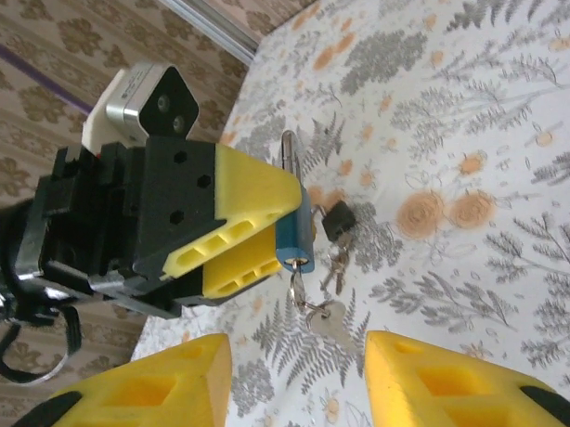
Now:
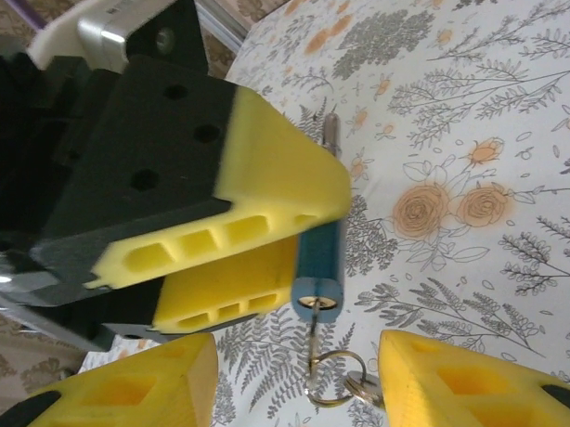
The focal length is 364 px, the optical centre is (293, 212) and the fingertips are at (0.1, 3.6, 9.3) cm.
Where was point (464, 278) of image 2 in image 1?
[457, 270]
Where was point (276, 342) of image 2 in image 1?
[304, 331]
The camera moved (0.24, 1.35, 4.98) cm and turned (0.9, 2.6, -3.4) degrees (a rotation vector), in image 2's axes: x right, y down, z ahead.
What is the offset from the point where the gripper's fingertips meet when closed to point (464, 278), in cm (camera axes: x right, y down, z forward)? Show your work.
Match in image 1: (457, 270)
Lens distortion: small
Without the rotation = (457, 270) rotated by (-0.9, -2.6, 3.4) degrees = (434, 284)
Shift in x = 434 − 464 = -30 px
Pixels from centre = 434 − 293 = 141 px
Depth = (focal length × move right − pixels from centre × move ahead) ÷ shift = (364 × 0.24 − 141 × 4.98) ÷ (-30) = (87.36 − 702.18) ÷ (-30) = -614.82 ÷ (-30) = 20.5 cm
Right of the camera = (x − centre x) × depth ÷ focal length = (464 − 293) × 20.5 ÷ 364 = 9.6 cm
Down from the camera = (y − centre y) × depth ÷ focal length = (278 − 212) × 20.5 ÷ 364 = 3.7 cm
From the fingertips = (right, down, depth) − fingertips = (9.6, 3.7, 20.5) − (0.1, 3.6, 9.3) = (9.5, 0.1, 11.2) cm
Between the fingers? no
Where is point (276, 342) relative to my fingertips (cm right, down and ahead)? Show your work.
Match in image 1: (304, 331)
Lens distortion: small
Without the rotation = (304, 331) rotated by (-0.9, -2.6, 3.4) degrees = (280, 337)
Shift in y = 337 − 342 = -5 px, too small to triangulate
Estimated depth ≈ 28.6 cm
Right of the camera = (x − centre x) × depth ÷ focal length = (276 − 293) × 28.6 ÷ 364 = -1.3 cm
Down from the camera = (y − centre y) × depth ÷ focal length = (342 − 212) × 28.6 ÷ 364 = 10.2 cm
From the fingertips = (right, down, depth) − fingertips = (-1.3, 10.2, 28.6) − (0.1, 3.6, 9.3) = (-1.4, 6.6, 19.3) cm
Between the fingers? no
